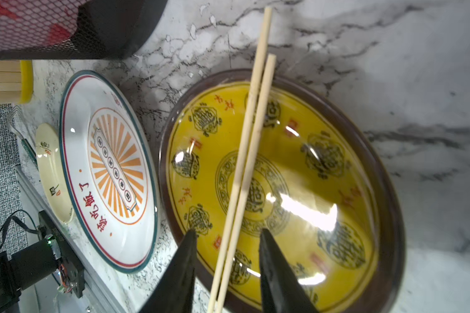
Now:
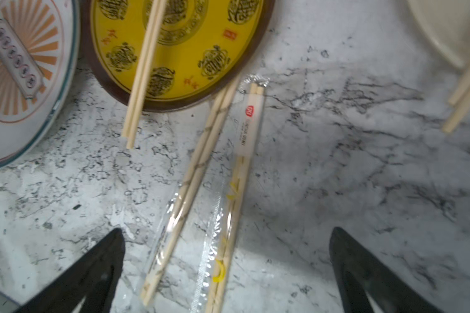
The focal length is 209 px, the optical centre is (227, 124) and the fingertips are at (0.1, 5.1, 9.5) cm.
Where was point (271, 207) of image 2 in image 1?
out of view
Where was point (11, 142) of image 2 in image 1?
[126, 243]
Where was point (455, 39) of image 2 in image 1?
out of view
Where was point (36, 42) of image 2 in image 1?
[126, 163]
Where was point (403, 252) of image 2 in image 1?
out of view
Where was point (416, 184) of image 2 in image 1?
out of view
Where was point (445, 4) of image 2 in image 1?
out of view
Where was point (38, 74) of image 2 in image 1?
[131, 193]
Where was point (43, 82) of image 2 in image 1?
[136, 202]
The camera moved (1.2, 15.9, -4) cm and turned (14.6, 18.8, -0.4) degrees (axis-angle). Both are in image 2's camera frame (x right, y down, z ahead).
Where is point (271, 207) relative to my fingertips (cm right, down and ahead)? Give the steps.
In image 1: out of view, so can't triangulate
Estimated depth ≈ 13.2 cm
Right of the camera ≈ 2.8 cm
Down from the camera ≈ 4.9 cm
From the fingertips = (right, down, depth) - fingertips = (2.8, 4.9, 13.2) - (0.1, 5.1, 9.5) = (2.7, -0.2, 3.7) cm
If I closed now, would that point be between the fingertips? no
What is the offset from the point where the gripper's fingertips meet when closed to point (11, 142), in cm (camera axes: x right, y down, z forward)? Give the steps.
In image 1: (126, 243)
Lens distortion: small
Without the rotation = (126, 243) rotated by (-14.6, -18.8, 0.4) degrees = (-29, 385)
Shift in y = 385 - 142 = 243 px
Pixels from centre = 385 - 124 = 261 px
Depth = (focal length * move down - pixels from centre * move ahead) / shift = (209 * 15.9 - 261 * (-4)) / 243 = (3323.1 - (-1044)) / 243 = 4367.1 / 243 = 18.0 cm
Right of the camera = (x - centre x) * depth / focal length = (11 - 227) * 18.0 / 209 = -18.6 cm
Down from the camera = (y - centre y) * depth / focal length = (142 - 124) * 18.0 / 209 = 1.6 cm
From the fingertips = (right, down, depth) - fingertips = (-18.6, 1.6, 18.0) - (0.1, 5.1, 9.5) = (-18.7, -3.5, 8.5) cm
If I closed now, would that point be between the fingertips? no
